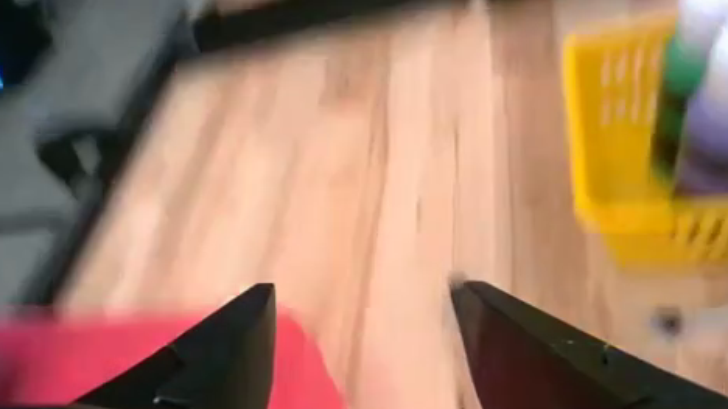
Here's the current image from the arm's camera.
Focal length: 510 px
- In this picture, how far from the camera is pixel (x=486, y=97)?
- I'd estimate 13.6 inches.
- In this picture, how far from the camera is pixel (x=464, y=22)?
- I'd estimate 15.8 inches.
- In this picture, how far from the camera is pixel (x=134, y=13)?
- I'd estimate 122.1 inches.
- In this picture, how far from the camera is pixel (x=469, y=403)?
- I'd estimate 9.0 inches.
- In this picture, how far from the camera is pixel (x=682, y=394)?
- I'd estimate 2.5 inches.
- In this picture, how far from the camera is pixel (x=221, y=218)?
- I'd estimate 14.3 inches.
